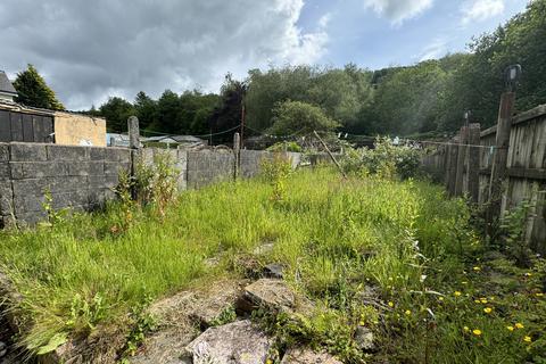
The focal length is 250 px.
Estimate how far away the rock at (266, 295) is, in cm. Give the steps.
Opposite edges: (244, 287), (295, 300)
Actual size ~ 35.9 cm
Size in the image = sqrt((295 - 244)**2 + (300 - 287)**2) = 53 px
Depth = focal length * actual size / size in the image = 250 * 35.9 / 53 = 169.3 cm
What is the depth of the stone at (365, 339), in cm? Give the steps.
Opposite edges: (363, 326), (363, 350)
Actual size ~ 13.6 cm
Size in the image = 350 - 326 = 24 px
Depth = focal length * actual size / size in the image = 250 * 13.6 / 24 = 141.7 cm
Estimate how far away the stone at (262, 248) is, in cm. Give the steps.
Opposite edges: (252, 252), (273, 244)
Actual size ~ 23.3 cm
Size in the image = sqrt((273 - 252)**2 + (252 - 244)**2) = 22 px
Depth = focal length * actual size / size in the image = 250 * 23.3 / 22 = 264.8 cm
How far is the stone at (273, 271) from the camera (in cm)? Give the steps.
Opposite edges: (264, 271), (283, 271)
Actual size ~ 16.2 cm
Size in the image = 283 - 264 = 19 px
Depth = focal length * actual size / size in the image = 250 * 16.2 / 19 = 213.2 cm
